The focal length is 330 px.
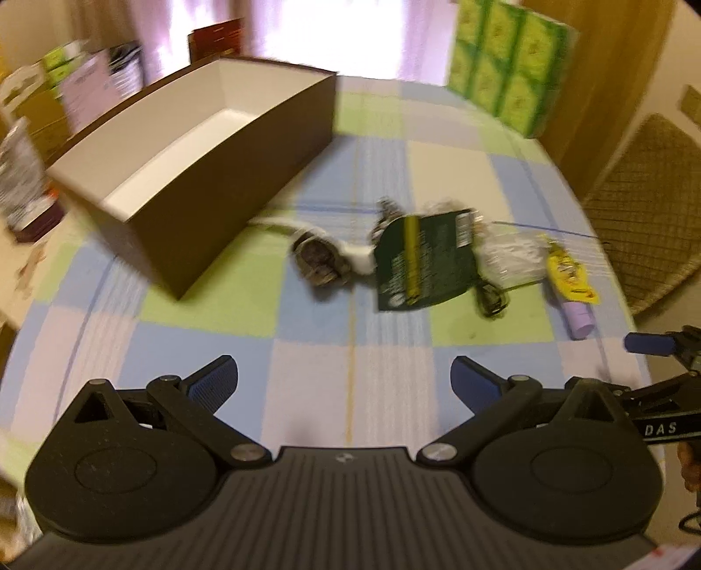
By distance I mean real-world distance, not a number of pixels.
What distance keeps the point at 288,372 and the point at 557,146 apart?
110.6cm

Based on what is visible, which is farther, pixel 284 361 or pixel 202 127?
pixel 202 127

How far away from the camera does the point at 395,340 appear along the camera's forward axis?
0.290 m

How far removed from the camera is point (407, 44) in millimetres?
888

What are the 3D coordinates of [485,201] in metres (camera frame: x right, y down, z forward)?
(0.198, -0.109, 0.419)

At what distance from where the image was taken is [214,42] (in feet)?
1.396

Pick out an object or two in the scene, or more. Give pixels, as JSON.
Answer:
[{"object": "brown box", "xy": [192, 162]}]

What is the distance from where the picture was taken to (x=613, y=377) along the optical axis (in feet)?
0.874

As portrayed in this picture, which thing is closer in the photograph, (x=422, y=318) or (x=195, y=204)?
(x=195, y=204)

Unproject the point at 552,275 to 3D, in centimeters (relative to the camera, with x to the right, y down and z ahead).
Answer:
(23.6, -0.4, 31.4)

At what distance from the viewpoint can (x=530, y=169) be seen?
1.584 feet

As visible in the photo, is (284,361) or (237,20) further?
(237,20)

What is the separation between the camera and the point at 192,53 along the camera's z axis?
429 millimetres

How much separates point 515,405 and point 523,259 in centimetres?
30.8

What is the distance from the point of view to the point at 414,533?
0.127 feet

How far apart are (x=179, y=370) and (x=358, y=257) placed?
7.69 inches

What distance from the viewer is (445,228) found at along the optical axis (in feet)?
0.931

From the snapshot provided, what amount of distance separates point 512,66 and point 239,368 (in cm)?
68.2
